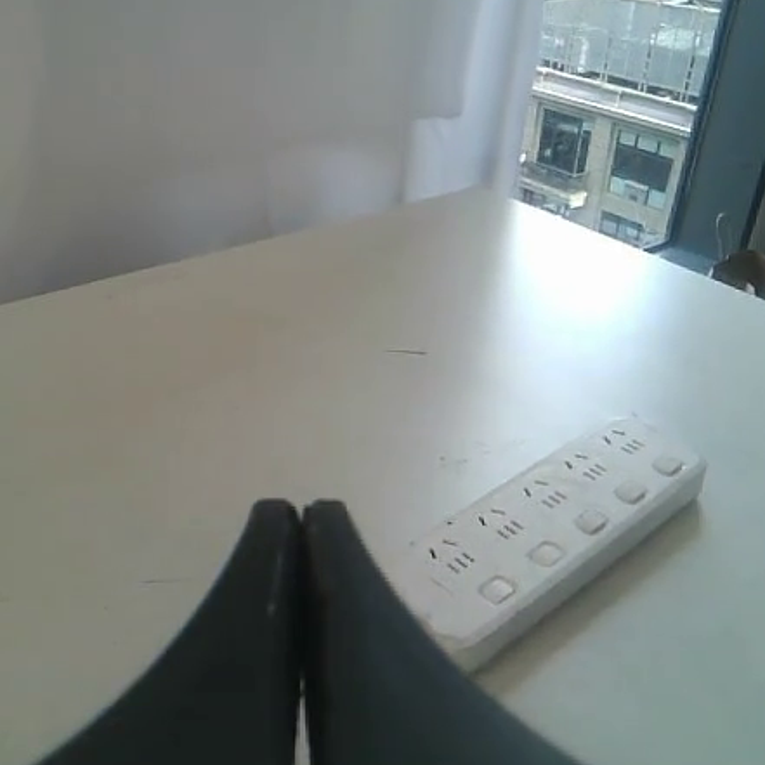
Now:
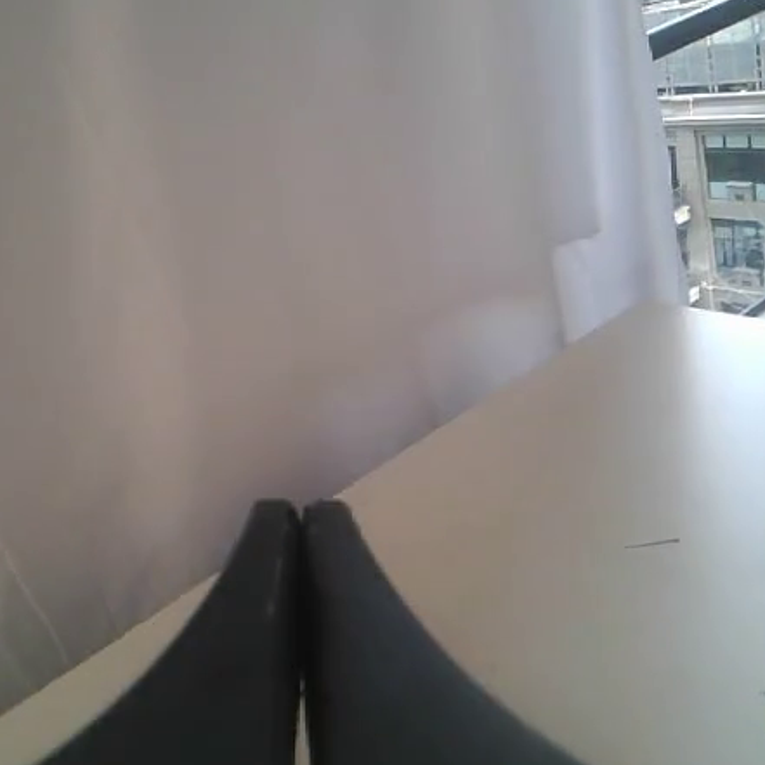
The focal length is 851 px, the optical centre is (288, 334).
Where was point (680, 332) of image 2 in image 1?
[503, 216]
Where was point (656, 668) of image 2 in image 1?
[368, 429]
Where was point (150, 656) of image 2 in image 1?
out of view
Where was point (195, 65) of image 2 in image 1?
out of view
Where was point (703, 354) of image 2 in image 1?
[509, 236]
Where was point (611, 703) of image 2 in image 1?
[322, 444]
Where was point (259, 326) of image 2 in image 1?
[118, 87]
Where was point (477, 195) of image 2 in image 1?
[361, 35]
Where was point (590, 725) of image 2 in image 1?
[299, 455]
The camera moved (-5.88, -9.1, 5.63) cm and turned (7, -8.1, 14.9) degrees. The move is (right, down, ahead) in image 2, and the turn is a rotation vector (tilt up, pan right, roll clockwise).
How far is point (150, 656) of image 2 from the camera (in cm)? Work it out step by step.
Same point in image 1: out of view, so can't triangulate
Depth ≈ 67.4 cm
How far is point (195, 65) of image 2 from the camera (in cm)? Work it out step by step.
Same point in image 1: out of view, so can't triangulate
Depth ≈ 69.0 cm
